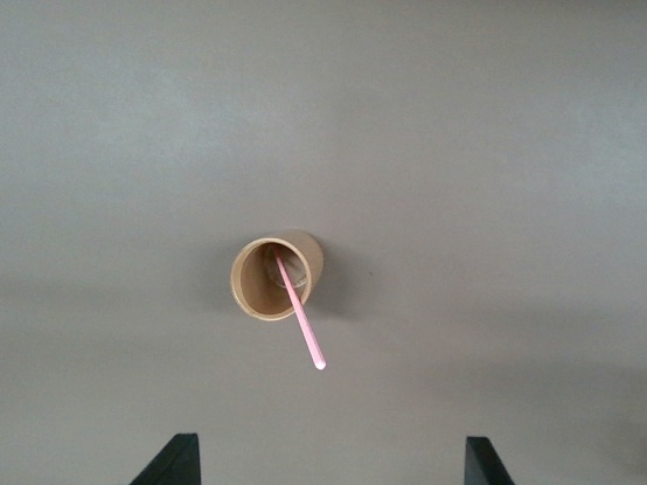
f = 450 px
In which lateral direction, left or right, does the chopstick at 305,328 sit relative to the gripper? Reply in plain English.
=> With the gripper as reference, the chopstick at 305,328 sits to the left.
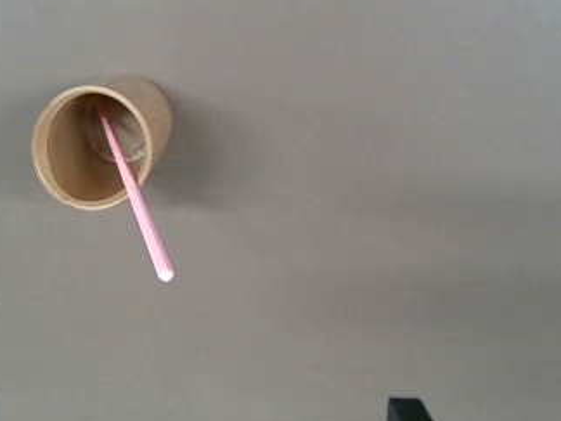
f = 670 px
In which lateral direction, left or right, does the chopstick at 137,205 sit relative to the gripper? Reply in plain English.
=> With the gripper as reference, the chopstick at 137,205 sits to the left.
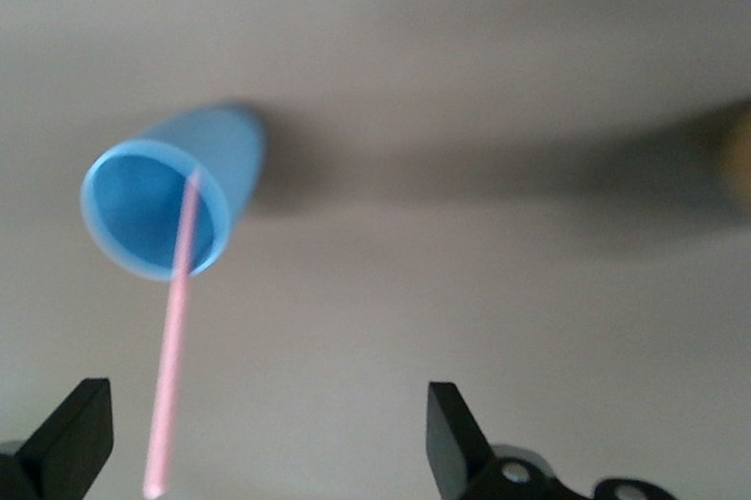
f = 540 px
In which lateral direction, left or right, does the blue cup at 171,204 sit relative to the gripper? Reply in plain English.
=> With the gripper as reference, the blue cup at 171,204 sits to the left.
